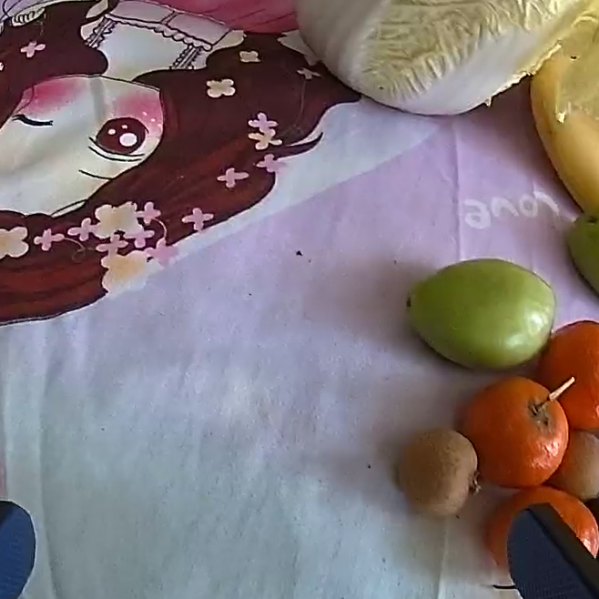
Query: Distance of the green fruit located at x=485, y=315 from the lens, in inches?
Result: 6.8
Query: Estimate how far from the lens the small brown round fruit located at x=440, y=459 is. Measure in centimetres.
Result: 16.2
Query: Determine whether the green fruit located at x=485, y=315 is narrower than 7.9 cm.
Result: Yes
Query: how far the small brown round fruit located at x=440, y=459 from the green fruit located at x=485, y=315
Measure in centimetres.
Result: 5.0
